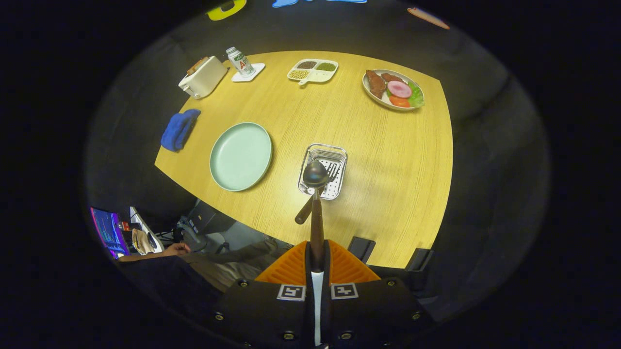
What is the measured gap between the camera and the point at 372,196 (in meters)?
0.338

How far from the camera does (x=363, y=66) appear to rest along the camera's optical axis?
0.408 metres

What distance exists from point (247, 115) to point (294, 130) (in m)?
0.179

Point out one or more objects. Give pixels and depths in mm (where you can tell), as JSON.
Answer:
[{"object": "pale green round plate", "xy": [240, 156], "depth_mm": 399}, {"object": "long metal spoon", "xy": [316, 194]}]

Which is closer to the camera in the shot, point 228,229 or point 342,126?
point 342,126

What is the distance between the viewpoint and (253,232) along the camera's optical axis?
3.664 ft

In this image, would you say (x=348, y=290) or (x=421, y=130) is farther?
(x=421, y=130)

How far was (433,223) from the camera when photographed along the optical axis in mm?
300

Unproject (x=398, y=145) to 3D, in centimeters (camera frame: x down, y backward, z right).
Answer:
(-10.2, -34.8, 21.0)

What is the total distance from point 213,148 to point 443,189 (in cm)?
64.5

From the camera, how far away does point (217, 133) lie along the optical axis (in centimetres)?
43.4

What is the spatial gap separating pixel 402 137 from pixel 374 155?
4.05 inches

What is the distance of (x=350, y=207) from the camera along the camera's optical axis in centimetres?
34.0

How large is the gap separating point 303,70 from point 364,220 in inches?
22.24

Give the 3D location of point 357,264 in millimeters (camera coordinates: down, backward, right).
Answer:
(70, -97, 31)

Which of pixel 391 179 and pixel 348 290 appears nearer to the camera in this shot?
pixel 348 290

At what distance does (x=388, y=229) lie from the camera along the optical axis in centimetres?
31.8

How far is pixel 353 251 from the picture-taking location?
0.305m
